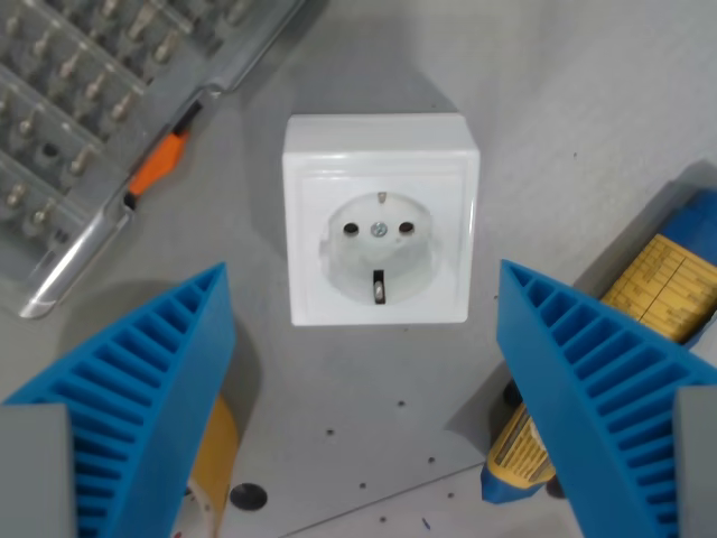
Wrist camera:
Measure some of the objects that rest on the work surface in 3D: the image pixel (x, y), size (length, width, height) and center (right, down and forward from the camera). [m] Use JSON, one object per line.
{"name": "white power socket", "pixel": [380, 210], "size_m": [0.060, 0.060, 0.051], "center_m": [0.007, -0.020, 0.239]}

